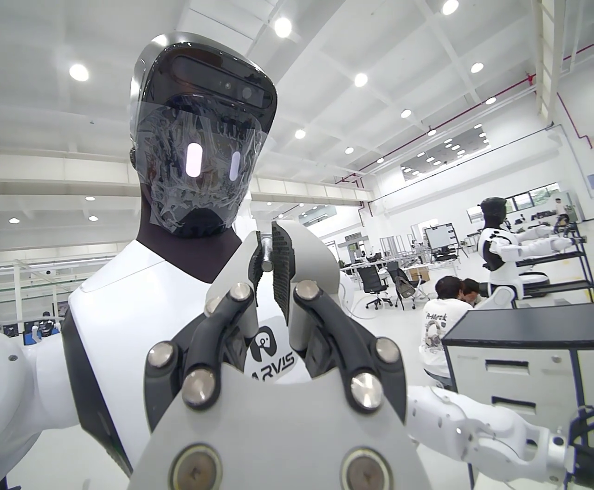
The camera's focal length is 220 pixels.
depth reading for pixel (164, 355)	7 cm.
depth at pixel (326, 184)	649 cm.
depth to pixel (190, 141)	24 cm.
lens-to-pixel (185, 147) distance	24 cm.
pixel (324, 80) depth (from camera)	366 cm.
